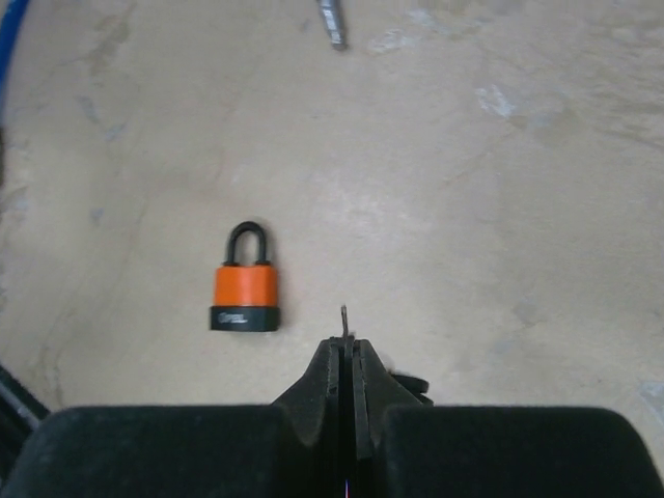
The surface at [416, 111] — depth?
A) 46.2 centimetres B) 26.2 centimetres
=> B)
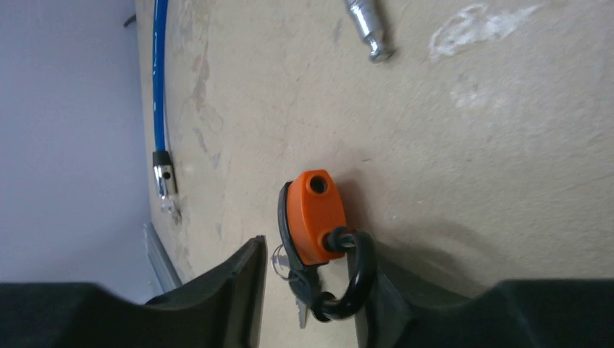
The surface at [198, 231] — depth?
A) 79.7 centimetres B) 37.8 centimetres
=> B)
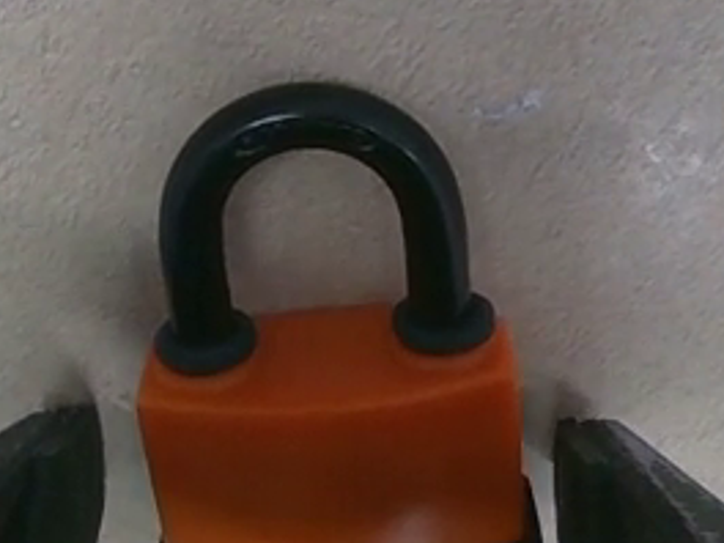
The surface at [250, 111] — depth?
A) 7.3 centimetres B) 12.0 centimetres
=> B)
